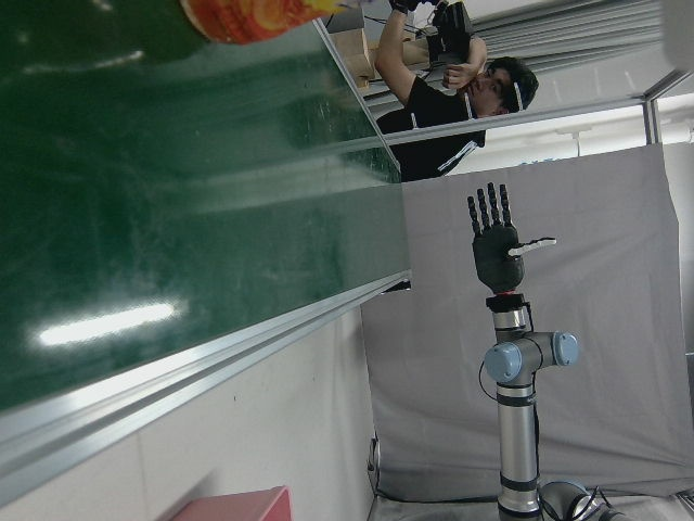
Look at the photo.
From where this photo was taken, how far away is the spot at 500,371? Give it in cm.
103.1 cm
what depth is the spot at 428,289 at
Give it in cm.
155.7 cm
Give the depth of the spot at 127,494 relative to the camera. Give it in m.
0.437 m
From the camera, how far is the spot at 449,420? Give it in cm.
156.0 cm
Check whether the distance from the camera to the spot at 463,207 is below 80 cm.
nope
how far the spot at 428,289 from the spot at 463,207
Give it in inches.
10.7 in
